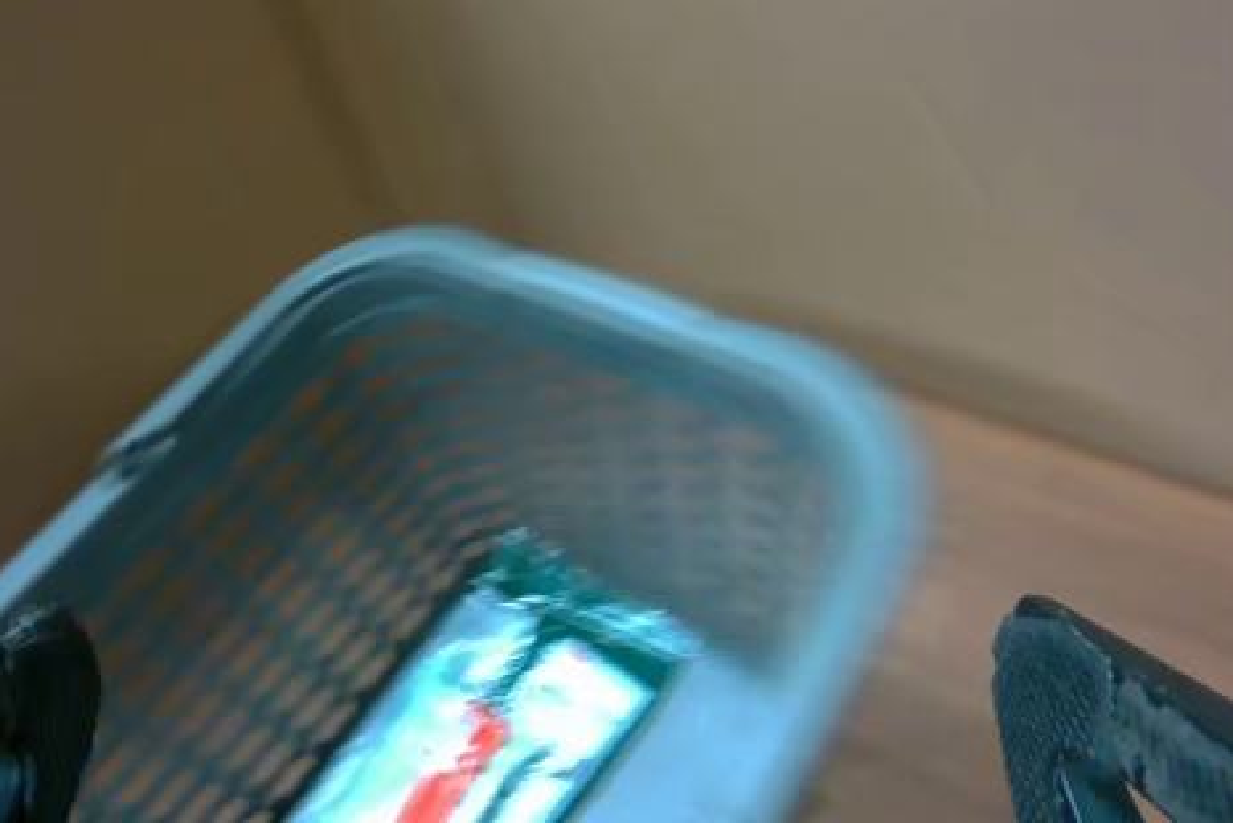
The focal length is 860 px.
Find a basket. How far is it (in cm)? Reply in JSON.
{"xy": [459, 390], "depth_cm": 45.9}
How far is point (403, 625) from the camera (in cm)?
52.7
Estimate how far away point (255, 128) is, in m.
0.574
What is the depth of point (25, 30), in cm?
45.5
